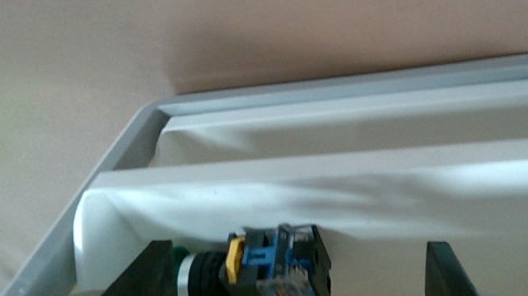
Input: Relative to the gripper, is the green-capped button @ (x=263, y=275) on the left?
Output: Yes.
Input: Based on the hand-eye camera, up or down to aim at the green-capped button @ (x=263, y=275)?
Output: Down.
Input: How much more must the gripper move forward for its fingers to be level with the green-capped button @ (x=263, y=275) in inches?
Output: Roughly 0.8 inches.
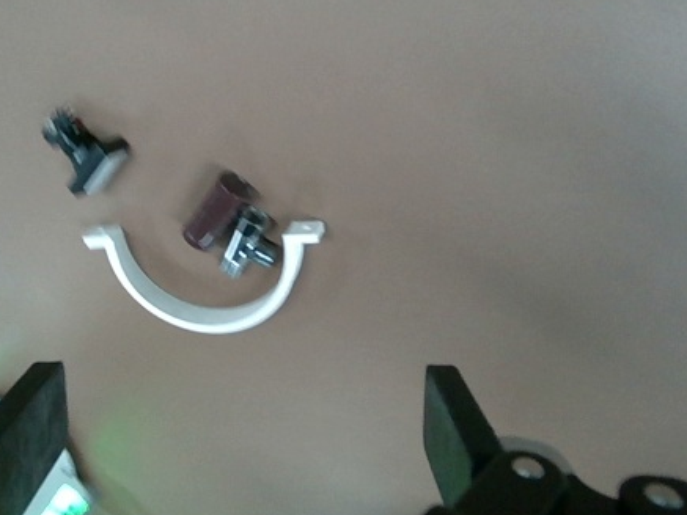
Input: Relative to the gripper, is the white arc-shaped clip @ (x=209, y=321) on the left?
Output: Yes.
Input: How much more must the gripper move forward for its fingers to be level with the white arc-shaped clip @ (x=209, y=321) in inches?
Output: Roughly 13.5 inches.
